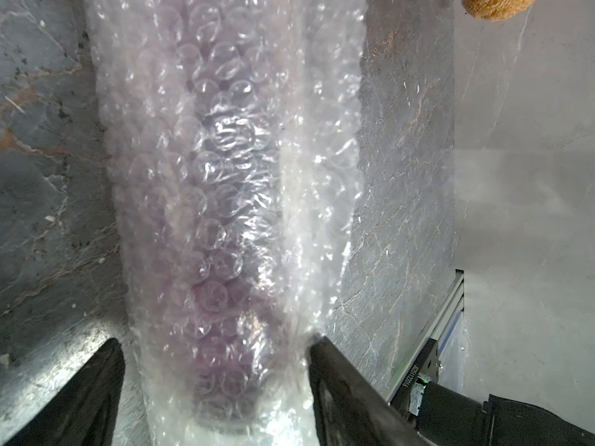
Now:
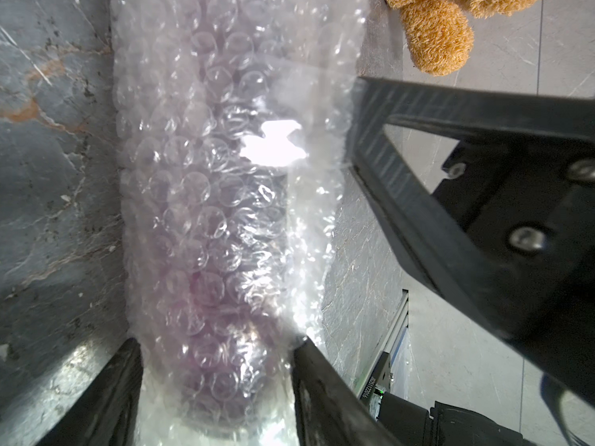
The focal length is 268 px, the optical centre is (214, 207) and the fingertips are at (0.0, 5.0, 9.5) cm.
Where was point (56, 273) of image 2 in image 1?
[48, 288]
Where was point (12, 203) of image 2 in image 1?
out of view
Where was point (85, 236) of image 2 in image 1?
[73, 252]
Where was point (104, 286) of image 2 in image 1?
[96, 296]
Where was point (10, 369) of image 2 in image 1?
[13, 375]
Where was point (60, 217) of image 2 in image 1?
[46, 237]
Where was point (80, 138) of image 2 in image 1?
[59, 159]
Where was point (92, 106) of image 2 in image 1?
[68, 126]
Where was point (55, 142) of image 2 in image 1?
[34, 167]
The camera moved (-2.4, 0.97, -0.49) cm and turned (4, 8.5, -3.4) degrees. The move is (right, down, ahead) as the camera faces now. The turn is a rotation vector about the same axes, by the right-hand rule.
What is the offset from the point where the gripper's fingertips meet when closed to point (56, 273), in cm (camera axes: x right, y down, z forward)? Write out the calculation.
Match in image 1: (48, 288)
Lens distortion: small
Corrected for the turn = (48, 288) rotated by (-4, -8.5, 3.4) degrees = (-24, 307)
Disparity in x = -24 - 56 = -80 px
Pixels from centre = -24 - 214 = -238 px
Depth = (focal length × move right - pixels from centre × move ahead) / disparity = (268 × (-2.4) - (-238) × (-0.49)) / (-80) = (-643.2 - 116.62) / (-80) = -759.82 / (-80) = 9.5 cm
Right of the camera = (x - centre x) × depth / focal length = (56 - 214) × 9.5 / 268 = -5.6 cm
Down from the camera = (y - centre y) × depth / focal length = (273 - 207) × 9.5 / 268 = 2.3 cm
From the fingertips = (right, down, depth) - fingertips = (-5.6, 2.3, 9.5) - (0.0, 5.0, 9.5) = (-5.6, -2.7, 0.0) cm
Would closing now pinch that exact spot? no
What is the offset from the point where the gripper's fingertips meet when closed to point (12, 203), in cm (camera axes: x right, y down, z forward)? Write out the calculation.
Match in image 1: out of view, so can't triangulate
Depth ≈ 8.5 cm
Right of the camera = (x - centre x) × depth / focal length = (12 - 214) × 8.5 / 268 = -6.4 cm
Down from the camera = (y - centre y) × depth / focal length = (203 - 207) × 8.5 / 268 = -0.1 cm
From the fingertips = (right, down, depth) - fingertips = (-6.4, -0.1, 8.5) - (0.0, 5.0, 9.5) = (-6.4, -5.1, -1.0) cm
Would closing now pinch that exact spot? no
